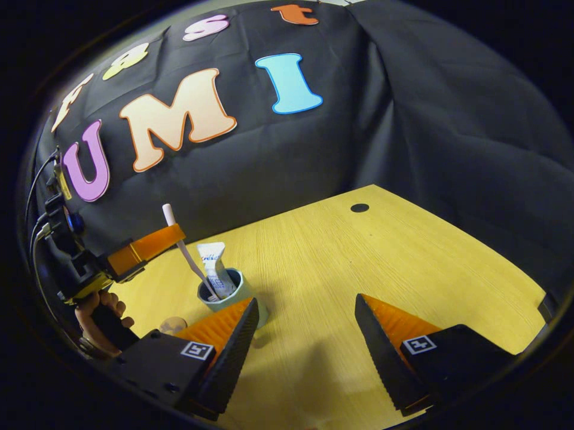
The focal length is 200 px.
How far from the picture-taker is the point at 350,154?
69.6 centimetres

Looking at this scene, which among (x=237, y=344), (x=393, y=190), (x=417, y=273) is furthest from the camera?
(x=393, y=190)

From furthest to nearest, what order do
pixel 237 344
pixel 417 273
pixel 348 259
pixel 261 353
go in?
pixel 348 259
pixel 417 273
pixel 261 353
pixel 237 344

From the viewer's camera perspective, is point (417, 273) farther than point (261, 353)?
Yes

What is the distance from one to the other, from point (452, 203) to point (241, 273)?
2.783 ft

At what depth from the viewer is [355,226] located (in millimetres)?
471

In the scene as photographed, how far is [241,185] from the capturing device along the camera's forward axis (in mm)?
625

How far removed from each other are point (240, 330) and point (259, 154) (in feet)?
1.978

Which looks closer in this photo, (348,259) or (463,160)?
(348,259)

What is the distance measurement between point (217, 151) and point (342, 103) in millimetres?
505

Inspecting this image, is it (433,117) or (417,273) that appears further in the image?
(433,117)

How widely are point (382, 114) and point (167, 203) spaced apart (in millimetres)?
927

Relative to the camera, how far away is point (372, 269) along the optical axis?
310 millimetres

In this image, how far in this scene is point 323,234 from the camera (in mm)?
478

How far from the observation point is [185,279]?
42.3cm

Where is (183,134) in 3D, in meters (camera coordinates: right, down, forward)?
(-0.342, -0.294, 0.507)

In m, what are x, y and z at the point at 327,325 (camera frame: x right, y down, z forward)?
(0.055, 0.181, 0.229)

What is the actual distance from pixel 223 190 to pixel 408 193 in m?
0.825

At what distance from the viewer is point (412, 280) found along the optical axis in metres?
0.251

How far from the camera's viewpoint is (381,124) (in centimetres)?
67.5

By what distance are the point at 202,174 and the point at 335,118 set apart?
525 mm

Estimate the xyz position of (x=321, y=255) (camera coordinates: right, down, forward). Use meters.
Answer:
(0.073, 0.100, 0.398)

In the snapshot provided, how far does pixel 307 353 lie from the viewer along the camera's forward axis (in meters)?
0.191
